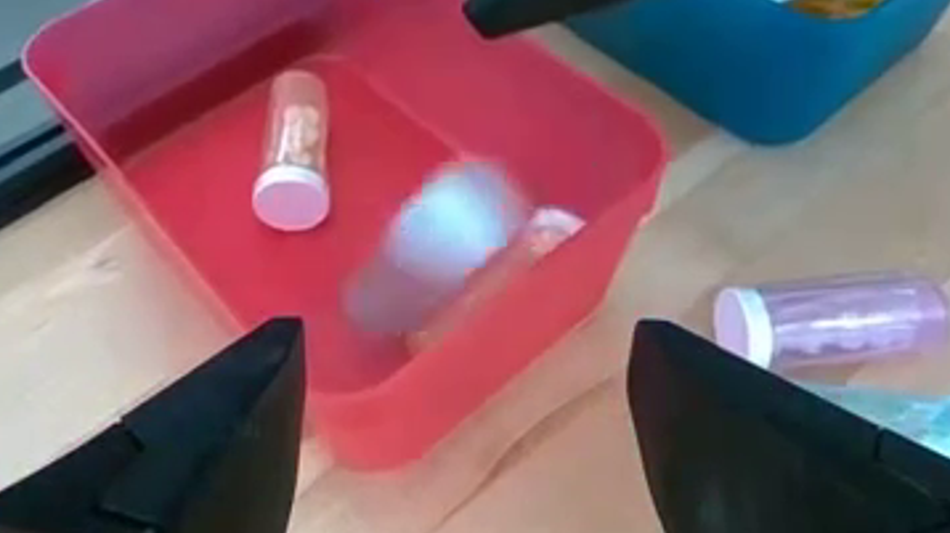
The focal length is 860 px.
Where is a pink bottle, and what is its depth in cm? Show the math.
Location: (847, 319)
Edges: (714, 333), (949, 309)
Span in the image = √((949 − 714)² + (333 − 309)²) = 236 px
Physical span ≈ 6.7 cm
Depth = focal length × physical span / span in the image = 860 × 6.7 / 236 = 24.4 cm
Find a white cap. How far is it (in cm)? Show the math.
Location: (293, 192)
Edges: (253, 197), (327, 197)
Span in the image = 327 − 253 = 74 px
Physical span ≈ 2.6 cm
Depth = focal length × physical span / span in the image = 860 × 2.6 / 74 = 30.2 cm
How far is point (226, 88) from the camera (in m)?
0.351
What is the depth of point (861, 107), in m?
0.335
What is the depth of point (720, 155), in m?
0.325
